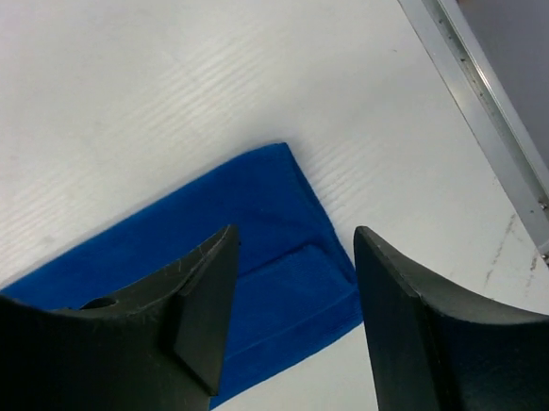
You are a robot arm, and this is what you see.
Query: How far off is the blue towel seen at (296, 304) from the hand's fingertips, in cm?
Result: I estimate 10 cm.
